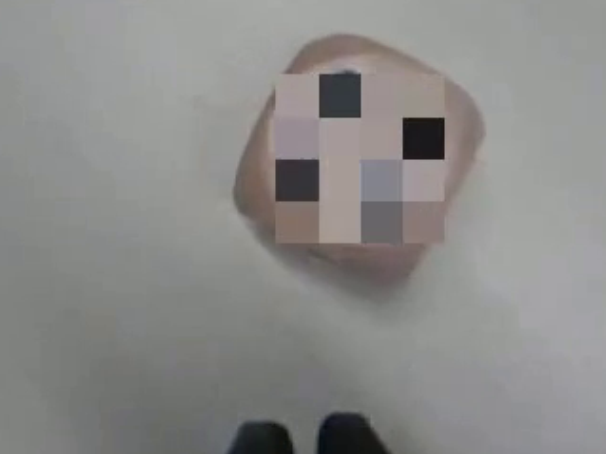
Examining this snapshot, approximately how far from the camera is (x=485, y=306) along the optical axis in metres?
0.154

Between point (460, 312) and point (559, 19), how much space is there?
0.051 meters

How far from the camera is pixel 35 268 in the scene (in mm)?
158

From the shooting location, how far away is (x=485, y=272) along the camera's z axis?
0.509 ft

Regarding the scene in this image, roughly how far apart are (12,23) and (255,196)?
5.9cm

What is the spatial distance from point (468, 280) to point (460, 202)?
0.013 m

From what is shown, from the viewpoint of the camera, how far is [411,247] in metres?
0.134

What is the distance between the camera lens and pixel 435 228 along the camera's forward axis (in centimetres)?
13.4

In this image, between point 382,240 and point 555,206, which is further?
point 555,206

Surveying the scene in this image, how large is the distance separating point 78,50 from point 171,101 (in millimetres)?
19

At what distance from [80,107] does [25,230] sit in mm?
23

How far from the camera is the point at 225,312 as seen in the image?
0.512 ft

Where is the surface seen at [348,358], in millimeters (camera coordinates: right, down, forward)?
(8, 22, 155)

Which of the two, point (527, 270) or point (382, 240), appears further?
point (527, 270)

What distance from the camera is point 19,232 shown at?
0.159 metres

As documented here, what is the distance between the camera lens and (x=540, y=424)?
0.152 metres

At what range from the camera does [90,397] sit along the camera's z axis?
15.6cm

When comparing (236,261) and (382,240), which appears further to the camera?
(236,261)

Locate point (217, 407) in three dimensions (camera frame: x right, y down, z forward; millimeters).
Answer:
(-14, 30, 155)

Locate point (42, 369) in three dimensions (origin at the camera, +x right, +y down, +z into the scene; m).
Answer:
(-0.044, 0.024, 0.156)

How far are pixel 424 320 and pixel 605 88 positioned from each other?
0.157 ft
